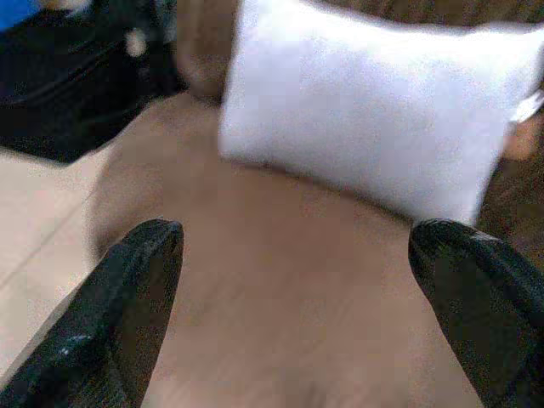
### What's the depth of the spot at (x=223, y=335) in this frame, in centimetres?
~38.7 centimetres.

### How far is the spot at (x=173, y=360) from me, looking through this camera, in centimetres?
~37.5 centimetres.

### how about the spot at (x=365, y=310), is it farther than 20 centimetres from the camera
Yes.

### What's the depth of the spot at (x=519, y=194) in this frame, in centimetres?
~44.7 centimetres.

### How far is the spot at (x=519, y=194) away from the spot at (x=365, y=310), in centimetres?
~25.9 centimetres.

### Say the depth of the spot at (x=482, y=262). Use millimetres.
~72 millimetres.

